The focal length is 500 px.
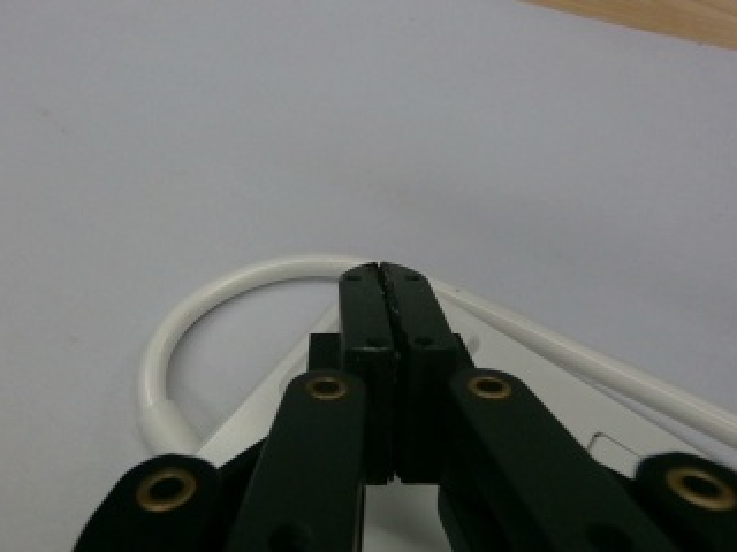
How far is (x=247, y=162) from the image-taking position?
7.09 inches

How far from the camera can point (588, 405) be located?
0.352 feet

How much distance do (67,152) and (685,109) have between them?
239mm

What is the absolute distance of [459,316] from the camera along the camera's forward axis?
98 mm

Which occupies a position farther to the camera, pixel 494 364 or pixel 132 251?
pixel 132 251

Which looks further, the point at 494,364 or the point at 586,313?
the point at 586,313

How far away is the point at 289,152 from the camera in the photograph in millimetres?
183

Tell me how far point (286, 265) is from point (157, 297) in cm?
4.0

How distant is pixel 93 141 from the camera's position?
0.606ft

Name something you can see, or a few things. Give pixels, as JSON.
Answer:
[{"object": "white looped cable", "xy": [196, 313]}]

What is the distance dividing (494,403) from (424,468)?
0.02 metres

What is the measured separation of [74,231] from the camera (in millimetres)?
159

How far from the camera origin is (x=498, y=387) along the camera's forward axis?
72 millimetres

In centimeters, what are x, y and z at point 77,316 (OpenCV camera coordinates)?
(-8.5, 1.2, 14.1)

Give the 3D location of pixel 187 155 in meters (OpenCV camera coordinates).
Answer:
(-0.067, -0.045, 0.181)

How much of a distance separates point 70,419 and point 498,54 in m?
0.21

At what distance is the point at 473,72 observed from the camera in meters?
0.22

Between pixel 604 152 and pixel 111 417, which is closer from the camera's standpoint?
pixel 111 417
